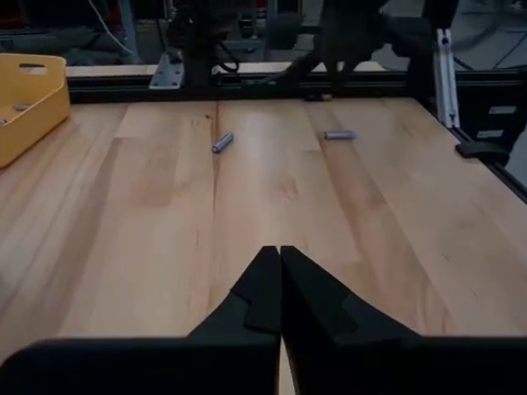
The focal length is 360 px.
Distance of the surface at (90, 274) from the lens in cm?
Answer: 29.4 cm
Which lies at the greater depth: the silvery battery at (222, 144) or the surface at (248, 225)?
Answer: The silvery battery at (222, 144)
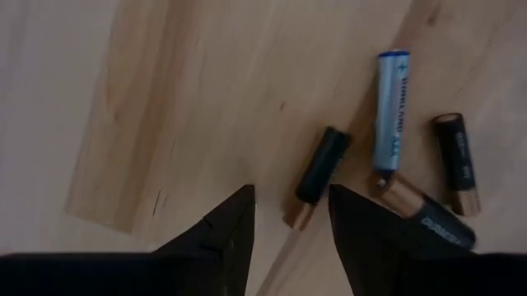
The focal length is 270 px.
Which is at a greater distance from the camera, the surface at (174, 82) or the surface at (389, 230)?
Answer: The surface at (174, 82)
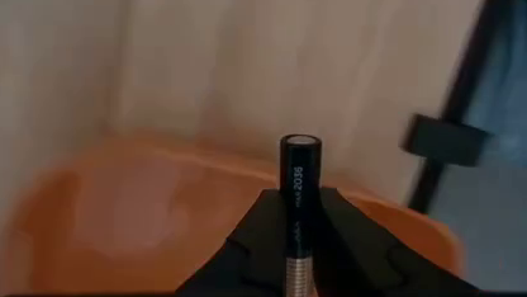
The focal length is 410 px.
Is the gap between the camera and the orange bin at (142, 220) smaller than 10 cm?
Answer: No
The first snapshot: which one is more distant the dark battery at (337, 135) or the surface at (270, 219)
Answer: The dark battery at (337, 135)
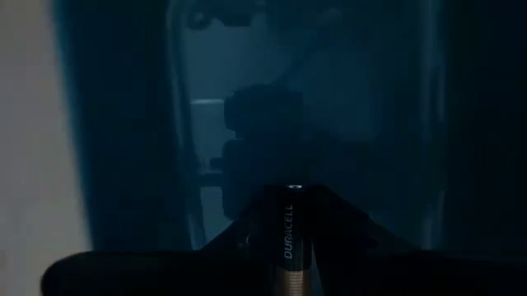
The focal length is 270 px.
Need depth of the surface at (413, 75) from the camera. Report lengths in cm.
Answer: 11.6 cm
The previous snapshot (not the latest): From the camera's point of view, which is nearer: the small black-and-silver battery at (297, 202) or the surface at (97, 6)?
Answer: The small black-and-silver battery at (297, 202)
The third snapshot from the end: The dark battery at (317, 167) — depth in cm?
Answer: 10.2 cm
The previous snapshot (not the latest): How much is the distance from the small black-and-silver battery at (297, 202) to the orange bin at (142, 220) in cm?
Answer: 16.4 cm
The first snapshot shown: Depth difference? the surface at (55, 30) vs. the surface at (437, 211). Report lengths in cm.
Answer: 240.4 cm
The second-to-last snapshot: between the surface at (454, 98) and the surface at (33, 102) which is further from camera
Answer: The surface at (454, 98)
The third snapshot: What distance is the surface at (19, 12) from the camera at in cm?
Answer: 19.0 cm
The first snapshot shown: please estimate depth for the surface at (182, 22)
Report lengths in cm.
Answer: 51.9 cm
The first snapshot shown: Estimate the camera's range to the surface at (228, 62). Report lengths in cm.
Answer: 60.3 cm
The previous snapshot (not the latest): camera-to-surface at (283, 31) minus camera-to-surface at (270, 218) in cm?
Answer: 14.1 cm
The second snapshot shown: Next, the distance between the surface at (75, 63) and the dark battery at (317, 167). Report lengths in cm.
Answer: 9.4 cm
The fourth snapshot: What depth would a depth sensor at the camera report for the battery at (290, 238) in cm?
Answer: 10.5 cm
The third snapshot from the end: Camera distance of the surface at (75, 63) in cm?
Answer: 9.2 cm
